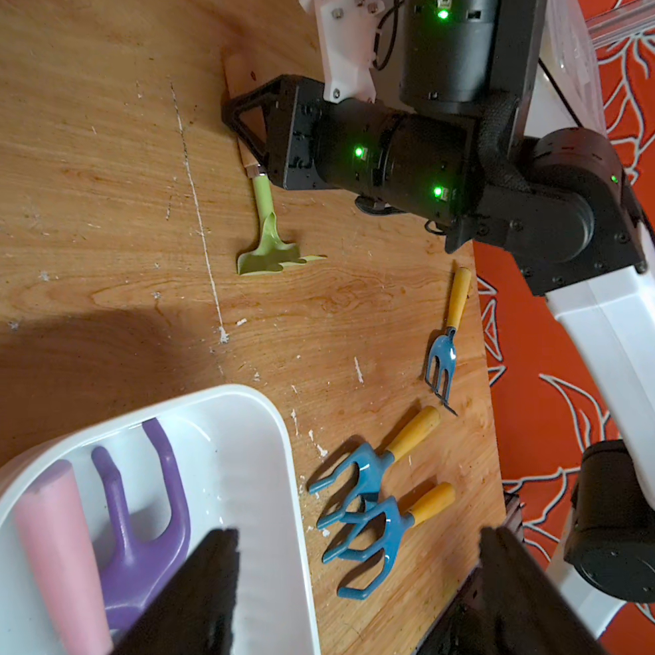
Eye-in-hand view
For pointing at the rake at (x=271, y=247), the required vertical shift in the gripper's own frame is down.
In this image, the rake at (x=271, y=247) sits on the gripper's left.
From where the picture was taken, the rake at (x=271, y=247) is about 15 in away.
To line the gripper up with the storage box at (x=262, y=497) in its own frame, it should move 2 in left and 6 in down.
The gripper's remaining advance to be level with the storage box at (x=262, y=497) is 6 in.
